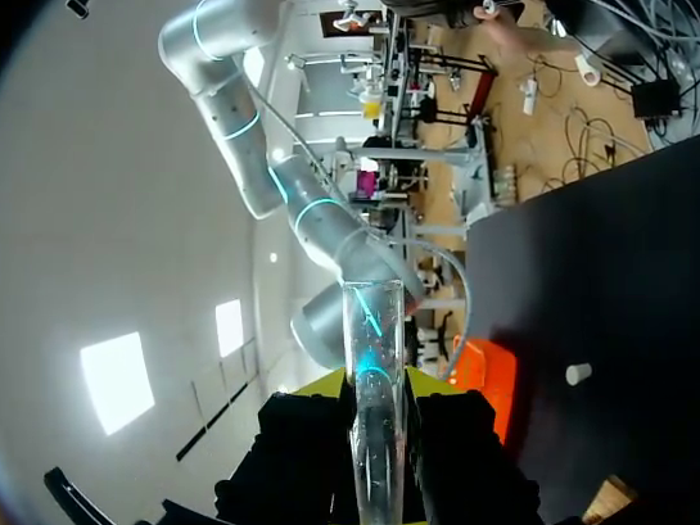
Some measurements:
Q: Which would the camera see as farther away: point (568,93) or point (518,360)?
A: Point (568,93)
Q: How far from point (299,93) is point (189,150)?
A: 4.18 m
Q: Estimate how far from the lens point (261,238) is.
A: 3.96 m
Q: I'd like to know the distance between point (532,415) and point (518,360).
A: 0.10 m
Q: Say the depth of point (532,415).
A: 0.29 m
Q: Is point (307,39) nearer than 7 m to the camera or not? Answer yes or no.
A: Yes
Q: Checking: how far is point (261,238) from point (568,93)?
A: 3.97 m
